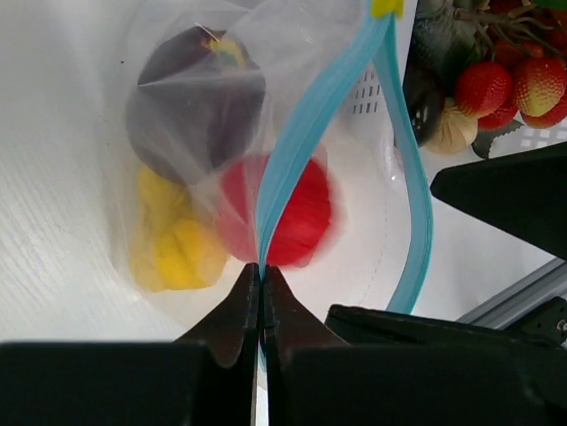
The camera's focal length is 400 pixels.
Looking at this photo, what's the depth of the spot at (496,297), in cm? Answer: ~46.0 cm
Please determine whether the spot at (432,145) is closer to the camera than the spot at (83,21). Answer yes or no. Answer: no
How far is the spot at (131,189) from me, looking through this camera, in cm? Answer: ~27.2 cm
